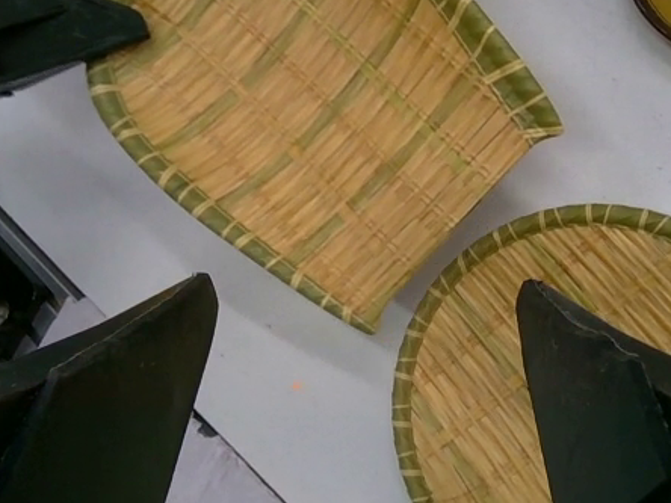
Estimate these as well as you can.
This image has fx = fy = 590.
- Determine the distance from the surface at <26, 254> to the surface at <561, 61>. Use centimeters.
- 42.9 cm
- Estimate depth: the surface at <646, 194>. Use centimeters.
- 26.6 cm
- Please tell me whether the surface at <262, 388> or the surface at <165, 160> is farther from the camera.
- The surface at <262, 388>
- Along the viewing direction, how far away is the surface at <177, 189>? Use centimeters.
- 27.7 cm
